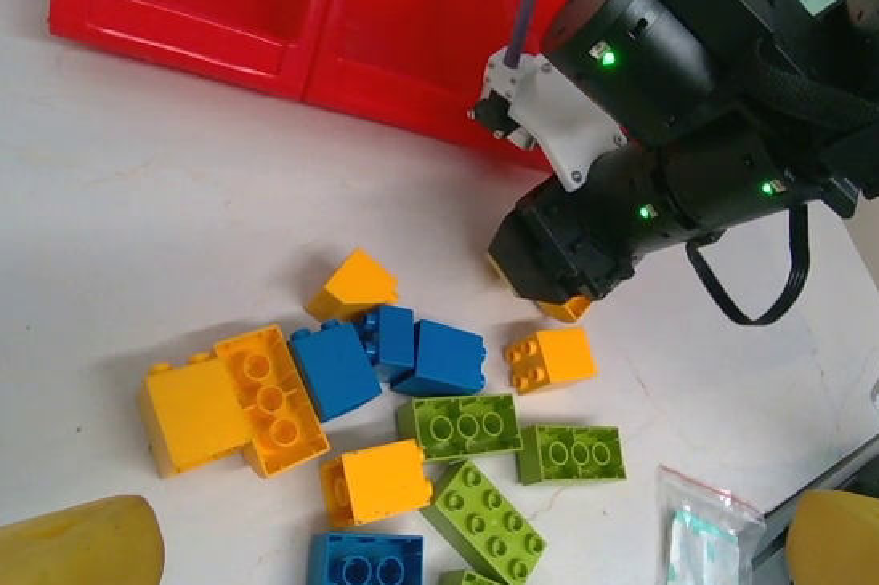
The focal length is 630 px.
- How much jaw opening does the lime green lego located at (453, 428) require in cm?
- Maybe 3.0 cm.
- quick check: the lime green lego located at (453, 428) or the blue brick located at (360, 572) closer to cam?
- The blue brick, I think.
